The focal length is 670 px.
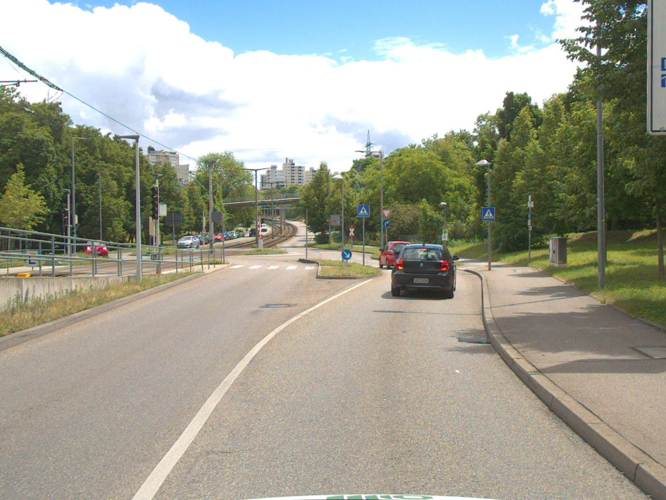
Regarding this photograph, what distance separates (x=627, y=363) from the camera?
7775 mm

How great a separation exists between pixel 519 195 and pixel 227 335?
30106mm

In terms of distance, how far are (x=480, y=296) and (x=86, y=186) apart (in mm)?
66016

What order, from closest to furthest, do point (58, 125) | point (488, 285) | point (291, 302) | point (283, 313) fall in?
1. point (283, 313)
2. point (291, 302)
3. point (488, 285)
4. point (58, 125)

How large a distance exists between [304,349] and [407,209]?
6210cm

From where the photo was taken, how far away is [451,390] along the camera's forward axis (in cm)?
714

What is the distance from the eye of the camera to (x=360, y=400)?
6719 millimetres

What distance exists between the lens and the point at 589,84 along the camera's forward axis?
1357 cm

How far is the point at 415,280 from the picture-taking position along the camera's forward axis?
17.5 m

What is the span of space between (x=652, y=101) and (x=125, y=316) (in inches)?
394

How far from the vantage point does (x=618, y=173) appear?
61.9 feet

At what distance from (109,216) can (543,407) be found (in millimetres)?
72063

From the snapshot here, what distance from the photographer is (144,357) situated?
8888 millimetres

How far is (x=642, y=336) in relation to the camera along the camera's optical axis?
9565 mm

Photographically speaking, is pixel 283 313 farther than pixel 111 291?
No

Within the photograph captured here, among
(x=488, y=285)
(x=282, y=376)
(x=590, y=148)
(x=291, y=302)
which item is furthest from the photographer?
(x=488, y=285)

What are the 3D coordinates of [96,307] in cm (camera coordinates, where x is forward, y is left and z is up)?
(1389, 486, -113)

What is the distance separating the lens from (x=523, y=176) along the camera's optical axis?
3762 centimetres

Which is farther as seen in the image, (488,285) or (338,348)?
(488,285)

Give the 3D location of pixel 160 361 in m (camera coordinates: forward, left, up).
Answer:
(8.71, 2.23, -1.37)

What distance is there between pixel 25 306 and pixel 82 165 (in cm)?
7114

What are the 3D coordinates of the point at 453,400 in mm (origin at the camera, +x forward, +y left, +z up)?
(6759, -1212, -1442)

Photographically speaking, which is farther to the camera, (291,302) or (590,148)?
(590,148)
